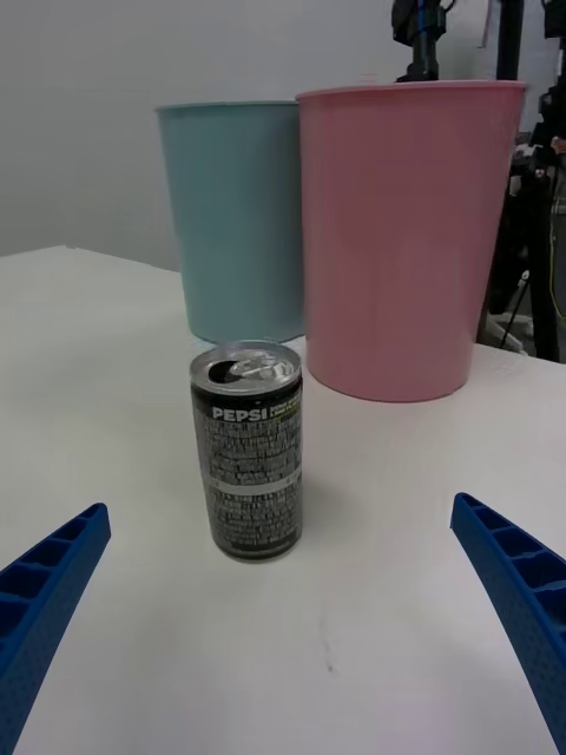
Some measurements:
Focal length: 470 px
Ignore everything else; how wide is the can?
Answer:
4.9 cm
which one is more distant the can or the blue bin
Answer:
The blue bin
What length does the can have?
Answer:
11.2 cm
